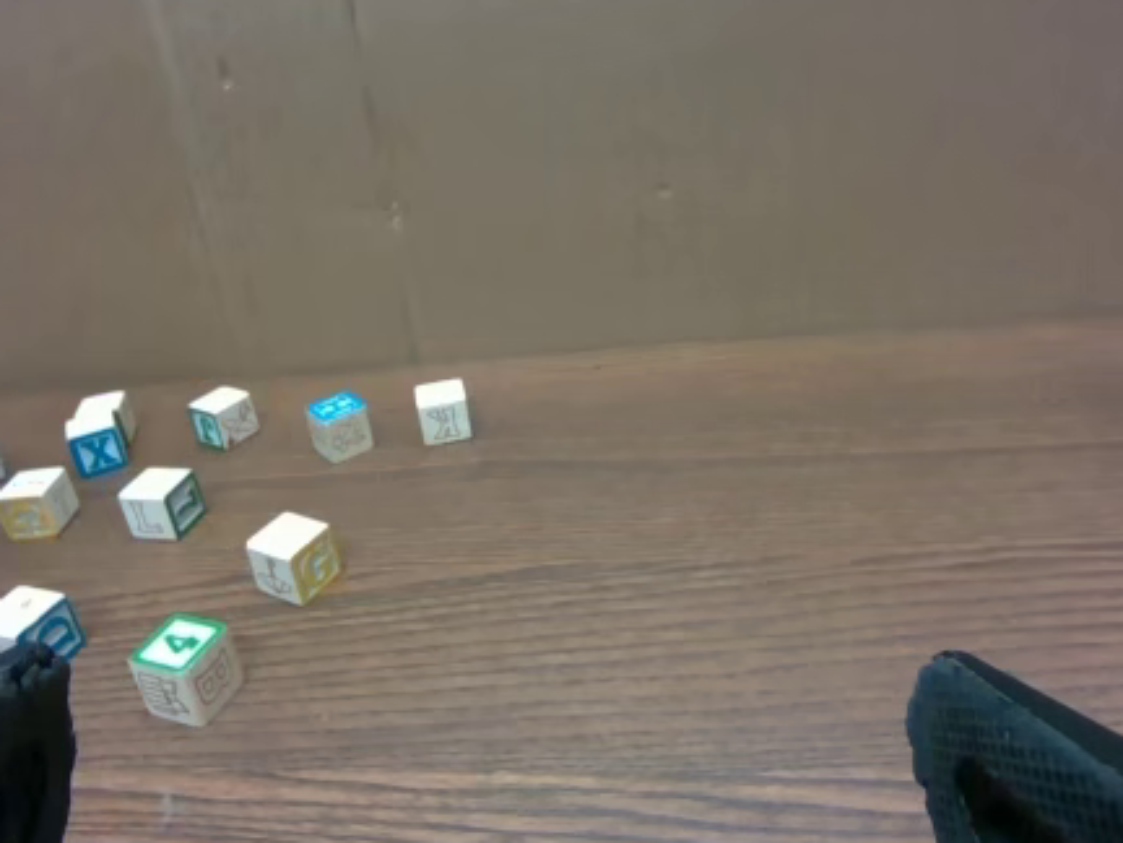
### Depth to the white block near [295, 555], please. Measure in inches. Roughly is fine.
Around 16 inches

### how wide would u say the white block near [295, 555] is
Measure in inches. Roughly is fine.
Around 2 inches

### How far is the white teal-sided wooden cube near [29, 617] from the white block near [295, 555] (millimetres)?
Around 119 millimetres

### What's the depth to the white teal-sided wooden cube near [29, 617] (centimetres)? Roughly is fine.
Around 38 centimetres

